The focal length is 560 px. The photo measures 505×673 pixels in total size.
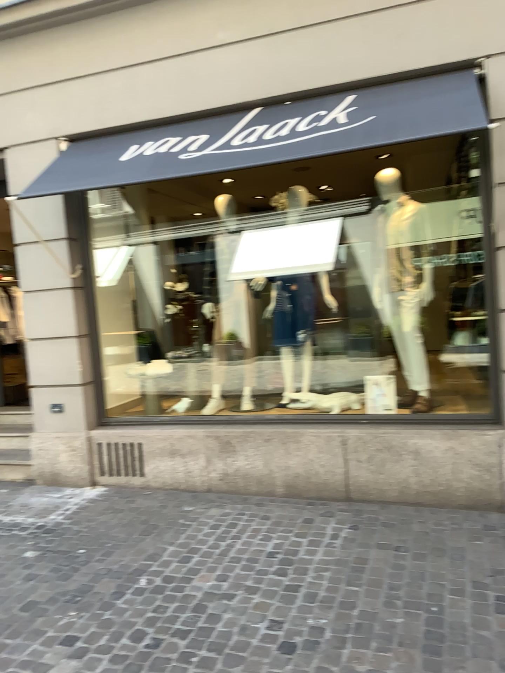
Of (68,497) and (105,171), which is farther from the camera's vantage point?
(68,497)

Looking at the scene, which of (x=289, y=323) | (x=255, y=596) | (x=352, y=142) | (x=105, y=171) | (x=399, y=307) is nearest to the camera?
(x=255, y=596)

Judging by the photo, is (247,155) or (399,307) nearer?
(247,155)

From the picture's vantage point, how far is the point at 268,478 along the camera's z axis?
4.28 m

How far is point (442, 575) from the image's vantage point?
299 centimetres

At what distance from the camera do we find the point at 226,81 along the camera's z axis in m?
4.11

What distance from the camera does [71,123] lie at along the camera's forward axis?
452 centimetres

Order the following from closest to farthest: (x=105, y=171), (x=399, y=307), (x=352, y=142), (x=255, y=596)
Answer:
1. (x=255, y=596)
2. (x=352, y=142)
3. (x=105, y=171)
4. (x=399, y=307)

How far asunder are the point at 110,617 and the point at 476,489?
8.12ft

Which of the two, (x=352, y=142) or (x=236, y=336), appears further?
(x=236, y=336)

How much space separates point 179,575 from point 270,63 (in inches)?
135

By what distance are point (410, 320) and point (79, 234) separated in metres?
2.78

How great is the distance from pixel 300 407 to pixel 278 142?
205 cm

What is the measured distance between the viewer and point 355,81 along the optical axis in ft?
12.5

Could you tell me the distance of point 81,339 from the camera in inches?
187

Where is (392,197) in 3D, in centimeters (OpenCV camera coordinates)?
(109, -109, 445)

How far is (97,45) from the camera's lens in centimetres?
441

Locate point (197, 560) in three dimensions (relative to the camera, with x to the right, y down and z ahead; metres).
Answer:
(-0.33, 1.33, 3.32)

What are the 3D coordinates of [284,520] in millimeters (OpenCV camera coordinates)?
(206, 1255, 3797)

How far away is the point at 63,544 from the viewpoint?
3648 millimetres

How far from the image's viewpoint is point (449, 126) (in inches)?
130

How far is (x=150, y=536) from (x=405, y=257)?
2.77 metres

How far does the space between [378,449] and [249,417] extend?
3.35 ft
